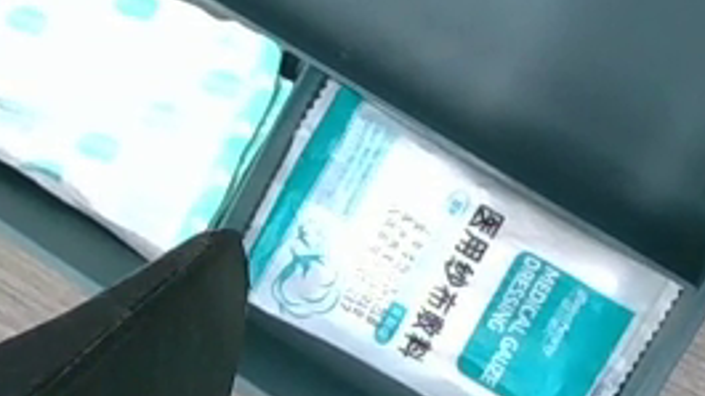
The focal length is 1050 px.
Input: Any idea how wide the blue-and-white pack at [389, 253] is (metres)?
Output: 0.055
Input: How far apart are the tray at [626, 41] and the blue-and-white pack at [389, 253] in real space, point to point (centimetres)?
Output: 7.9
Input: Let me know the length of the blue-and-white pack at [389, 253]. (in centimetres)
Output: 9.9
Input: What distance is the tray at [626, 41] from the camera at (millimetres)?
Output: 256
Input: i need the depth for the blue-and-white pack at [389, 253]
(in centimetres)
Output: 26.0
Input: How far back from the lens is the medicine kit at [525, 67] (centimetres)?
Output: 26.1
